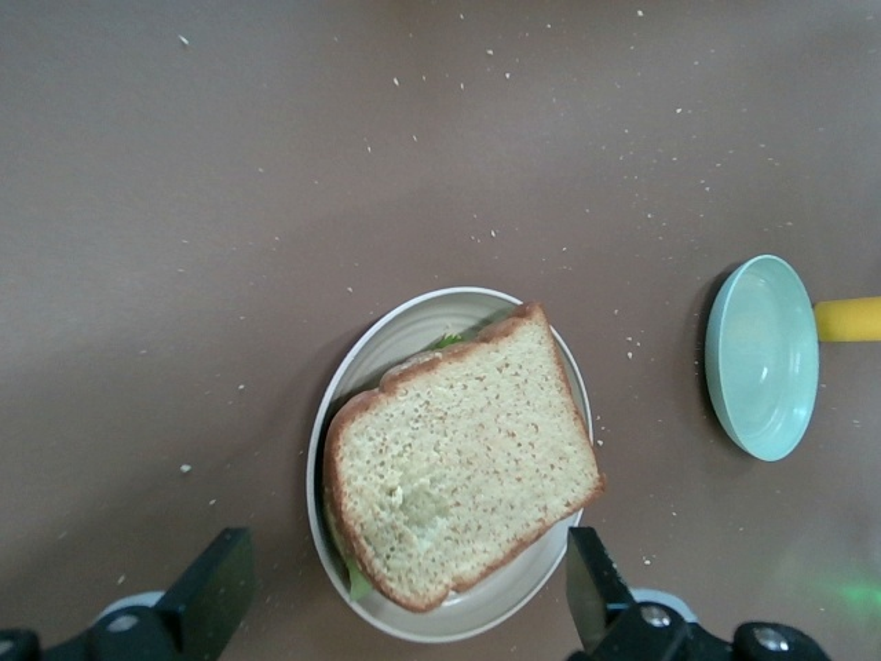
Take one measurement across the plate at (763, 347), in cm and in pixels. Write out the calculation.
Real size ≈ 19.5 cm
Opposite edges: (761, 255), (761, 459)
Size in the image = 459 - 255 = 204 px
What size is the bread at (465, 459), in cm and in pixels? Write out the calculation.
Real size ≈ 14.1 cm
Opposite edges: (336, 531), (572, 401)
Size in the image = sqrt((572 - 336)^2 + (531 - 401)^2) = 269 px
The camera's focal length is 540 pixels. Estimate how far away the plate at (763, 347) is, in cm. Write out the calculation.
Depth = focal length * real size / size in the image = 540 * 19.5 / 204 = 51.6 cm
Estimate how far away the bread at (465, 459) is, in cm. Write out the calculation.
Depth = focal length * real size / size in the image = 540 * 14.1 / 269 = 28.3 cm
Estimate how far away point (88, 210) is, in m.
0.228
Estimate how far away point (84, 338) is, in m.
0.225
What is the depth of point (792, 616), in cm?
56.9
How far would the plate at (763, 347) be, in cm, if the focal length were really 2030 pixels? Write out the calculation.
Depth = focal length * real size / size in the image = 2030 * 19.5 / 204 = 194.0 cm
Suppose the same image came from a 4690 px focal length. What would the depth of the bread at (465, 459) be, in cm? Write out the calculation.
Depth = focal length * real size / size in the image = 4690 * 14.1 / 269 = 245.8 cm
